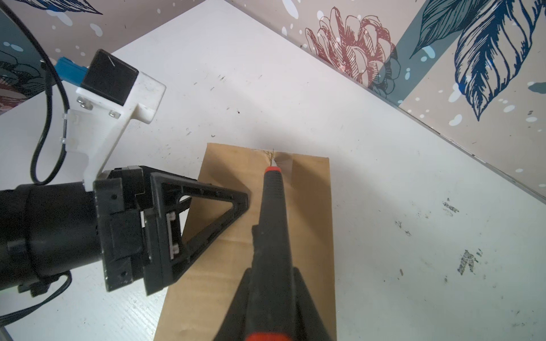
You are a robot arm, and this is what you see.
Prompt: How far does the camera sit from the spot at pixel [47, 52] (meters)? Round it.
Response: ~0.41 meters

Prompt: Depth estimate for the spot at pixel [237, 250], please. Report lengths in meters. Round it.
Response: ~0.16 meters

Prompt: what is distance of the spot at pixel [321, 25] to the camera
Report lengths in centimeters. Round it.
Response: ~48 centimeters

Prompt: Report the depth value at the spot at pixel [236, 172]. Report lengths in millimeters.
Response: ~185 millimeters

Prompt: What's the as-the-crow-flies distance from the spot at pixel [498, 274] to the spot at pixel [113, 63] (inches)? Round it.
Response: ~23 inches

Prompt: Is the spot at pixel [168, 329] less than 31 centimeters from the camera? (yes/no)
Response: yes

